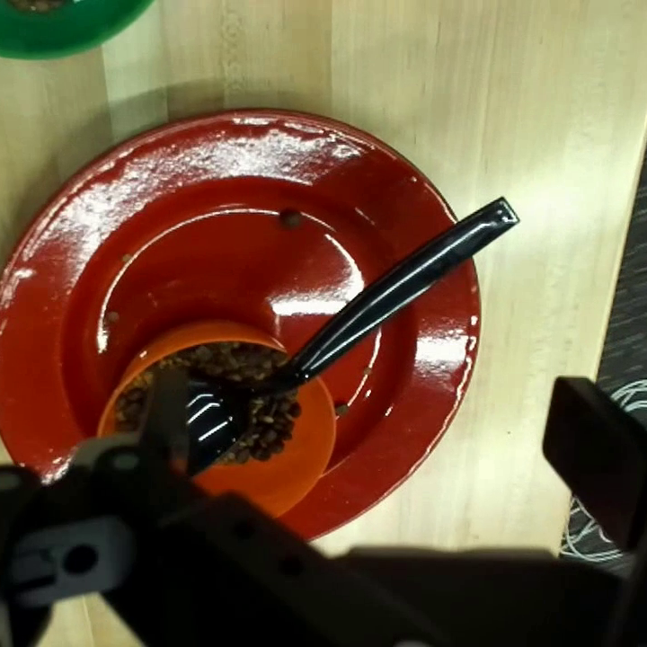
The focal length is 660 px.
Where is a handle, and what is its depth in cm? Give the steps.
Location: (474, 232)
Edge pixels: (266, 389), (508, 204)
Size in the image = √((508 - 266)² + (389 - 204)²) = 305 px
Actual size ≈ 13.5 cm
Depth = focal length × actual size / size in the image = 660 × 13.5 / 305 = 29.2 cm
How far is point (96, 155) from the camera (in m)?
0.308
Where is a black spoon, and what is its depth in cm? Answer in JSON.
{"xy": [218, 398], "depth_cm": 33.2}
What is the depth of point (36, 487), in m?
0.106
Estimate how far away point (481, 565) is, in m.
0.093
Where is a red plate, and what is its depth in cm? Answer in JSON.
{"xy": [159, 248], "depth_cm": 33.0}
